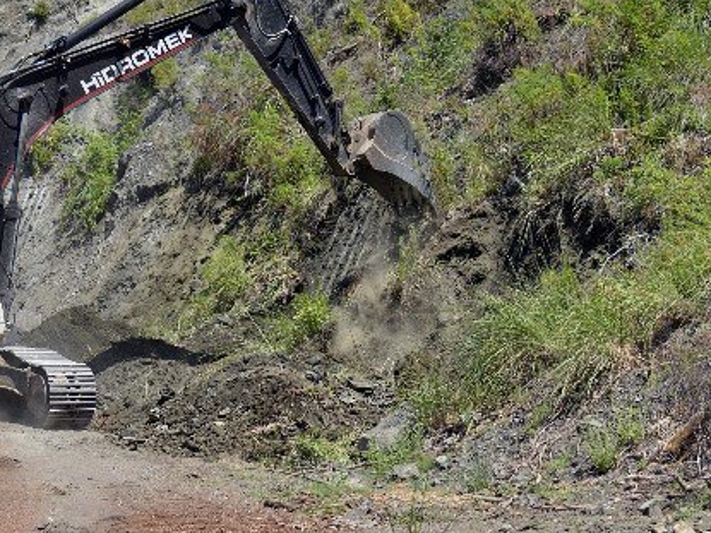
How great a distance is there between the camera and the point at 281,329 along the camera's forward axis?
1530cm

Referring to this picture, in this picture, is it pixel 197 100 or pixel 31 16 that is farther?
pixel 31 16

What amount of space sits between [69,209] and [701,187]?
43.6 feet

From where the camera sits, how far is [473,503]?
846cm

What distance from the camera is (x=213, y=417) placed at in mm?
12444

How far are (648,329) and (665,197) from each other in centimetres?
249

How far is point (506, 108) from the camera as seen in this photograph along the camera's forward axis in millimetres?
15478

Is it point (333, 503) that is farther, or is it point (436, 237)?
point (436, 237)

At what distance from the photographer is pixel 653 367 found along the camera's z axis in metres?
9.43

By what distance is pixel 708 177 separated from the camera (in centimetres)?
1186

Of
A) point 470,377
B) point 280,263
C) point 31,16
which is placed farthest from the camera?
point 31,16

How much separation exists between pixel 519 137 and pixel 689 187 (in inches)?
118

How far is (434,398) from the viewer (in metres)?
11.1

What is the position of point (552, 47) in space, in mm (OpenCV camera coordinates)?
(2411, -2692, 16116)

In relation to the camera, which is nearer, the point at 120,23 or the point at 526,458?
the point at 526,458

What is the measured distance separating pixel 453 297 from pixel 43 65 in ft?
17.4

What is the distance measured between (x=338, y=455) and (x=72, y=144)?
14.3 meters

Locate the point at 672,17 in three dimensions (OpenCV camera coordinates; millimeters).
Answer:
(3492, -2743, 14591)

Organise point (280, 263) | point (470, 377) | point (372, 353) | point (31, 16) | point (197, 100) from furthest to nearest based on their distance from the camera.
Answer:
point (31, 16) → point (197, 100) → point (280, 263) → point (372, 353) → point (470, 377)

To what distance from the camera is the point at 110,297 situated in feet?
64.5

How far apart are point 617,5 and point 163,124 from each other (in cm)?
977

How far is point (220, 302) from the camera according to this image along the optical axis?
1740 centimetres

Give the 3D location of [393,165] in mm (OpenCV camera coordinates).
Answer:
(429, -1157, 14895)
